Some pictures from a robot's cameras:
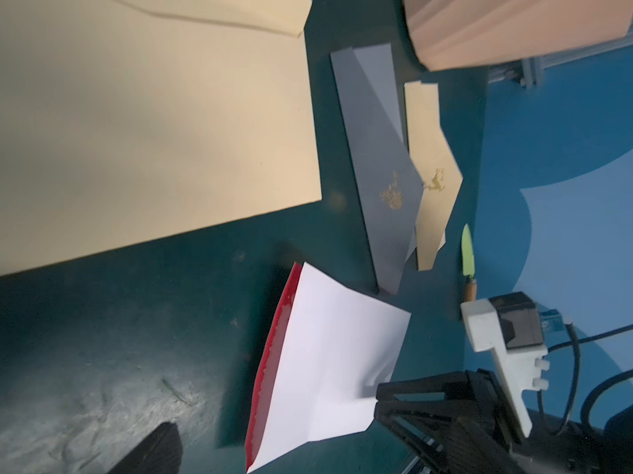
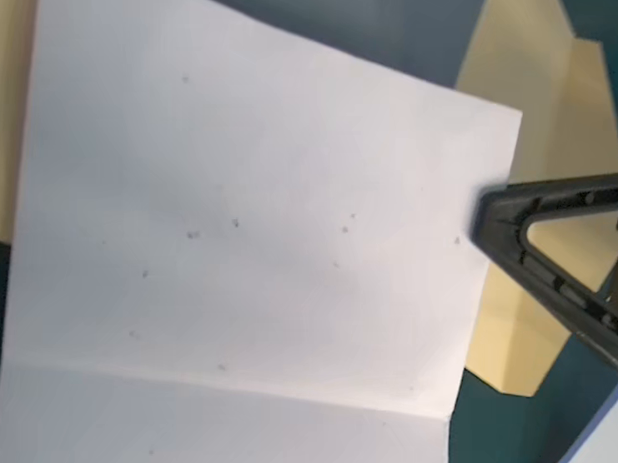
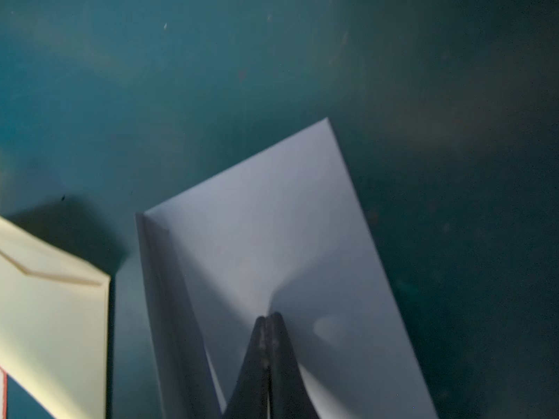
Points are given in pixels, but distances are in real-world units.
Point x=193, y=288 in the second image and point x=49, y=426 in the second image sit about 1.9 in from each other.
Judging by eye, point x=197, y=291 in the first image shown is 6.2 in from the camera.
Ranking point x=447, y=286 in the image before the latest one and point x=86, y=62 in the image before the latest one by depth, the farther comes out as point x=447, y=286 in the image before the latest one.
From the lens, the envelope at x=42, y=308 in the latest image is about 6.4 in away.
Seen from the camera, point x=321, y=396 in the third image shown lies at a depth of 3.6 in.
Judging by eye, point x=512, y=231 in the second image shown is 6.1 in from the camera.
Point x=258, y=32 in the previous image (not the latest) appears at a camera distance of 6.5 in.
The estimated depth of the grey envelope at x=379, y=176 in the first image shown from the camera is 10.6 in.
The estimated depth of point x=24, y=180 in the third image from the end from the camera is 4.2 in.
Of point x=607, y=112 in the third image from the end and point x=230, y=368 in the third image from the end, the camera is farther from point x=607, y=112 in the third image from the end.
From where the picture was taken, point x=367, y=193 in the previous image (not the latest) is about 6.9 in away.
